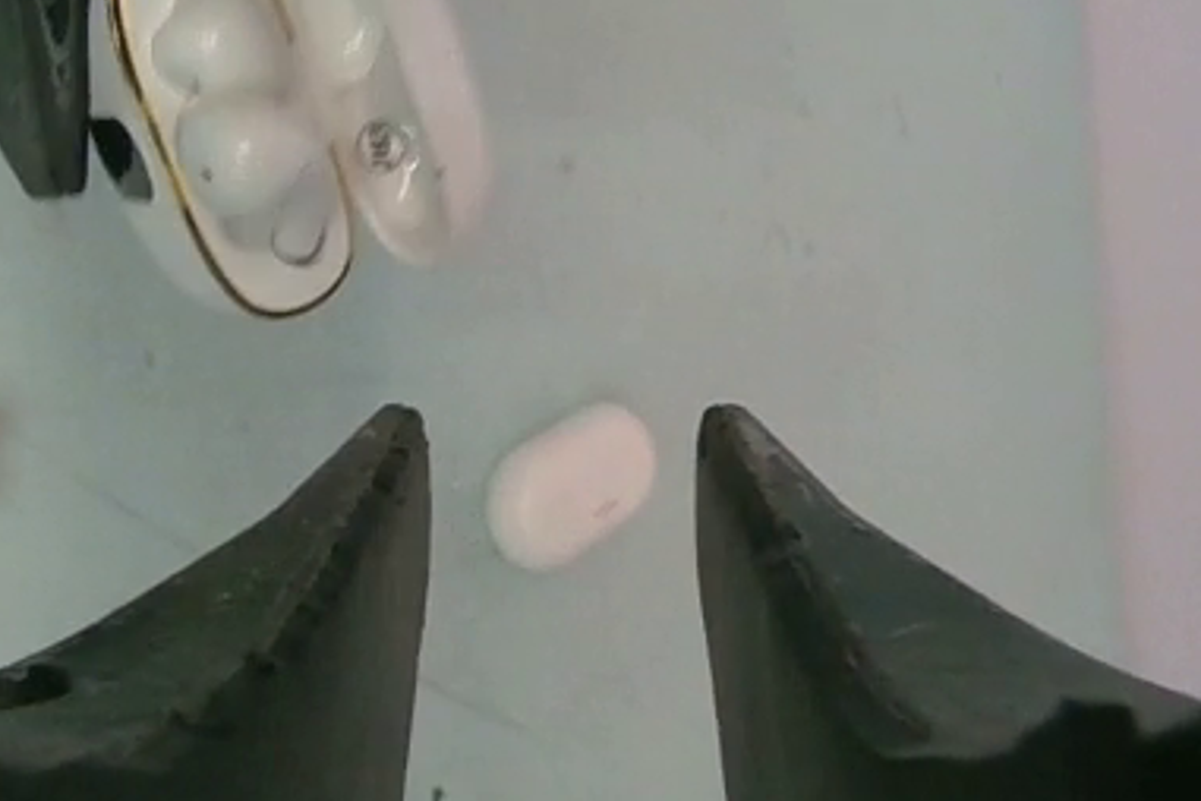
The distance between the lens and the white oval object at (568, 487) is 42.0 cm.
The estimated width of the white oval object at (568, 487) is 3.7 cm.
